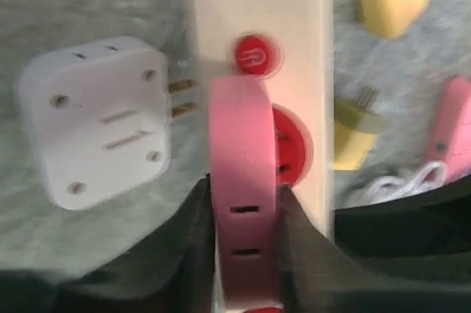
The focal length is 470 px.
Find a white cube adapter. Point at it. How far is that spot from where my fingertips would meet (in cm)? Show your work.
Where the fingertips would meet: at (252, 193), depth ≈ 14.9 cm
White cube adapter: at (107, 136), depth ≈ 18.2 cm
Ahead = object depth − fingertip depth = 18.2 − 14.9 = 3.3 cm
Right of the fingertips ≈ -5.9 cm
Down from the fingertips ≈ -1.9 cm
Distance = √(ahead² + right² + down²) = √(3.3² + (-5.9)² + (-1.9)²) = 7.0 cm
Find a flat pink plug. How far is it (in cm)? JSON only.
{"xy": [244, 162], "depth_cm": 11.7}
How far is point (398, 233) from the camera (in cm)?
20.7
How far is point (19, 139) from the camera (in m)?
0.17
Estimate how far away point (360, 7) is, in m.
0.29
